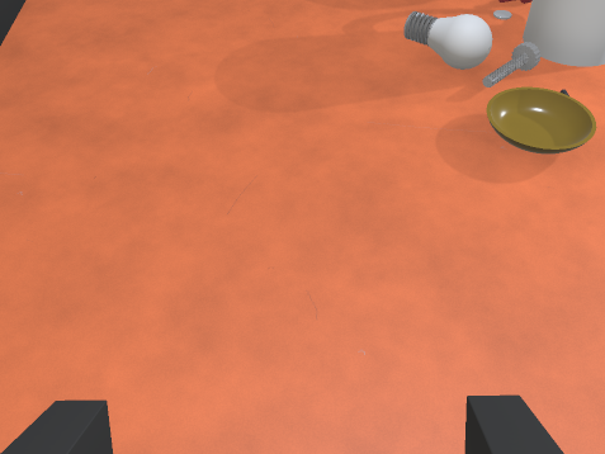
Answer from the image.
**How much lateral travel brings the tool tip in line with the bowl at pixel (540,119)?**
17.1 cm right, roughly.

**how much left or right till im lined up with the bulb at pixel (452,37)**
Should be 10.8 cm right.

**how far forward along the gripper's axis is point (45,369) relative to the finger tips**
I'd say 17.2 cm.

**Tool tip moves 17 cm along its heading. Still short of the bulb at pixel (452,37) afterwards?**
yes

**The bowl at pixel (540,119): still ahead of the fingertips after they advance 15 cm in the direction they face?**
yes

